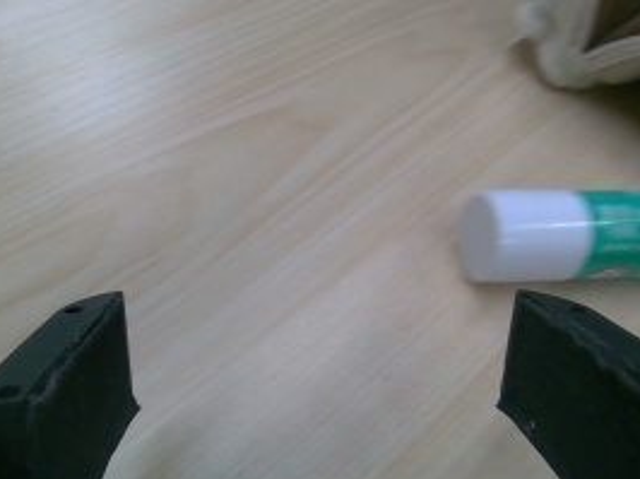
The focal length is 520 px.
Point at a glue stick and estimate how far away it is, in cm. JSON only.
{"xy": [537, 234], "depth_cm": 13.6}
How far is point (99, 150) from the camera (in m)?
0.179
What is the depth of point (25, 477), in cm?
6.6
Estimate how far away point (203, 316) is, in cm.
14.6
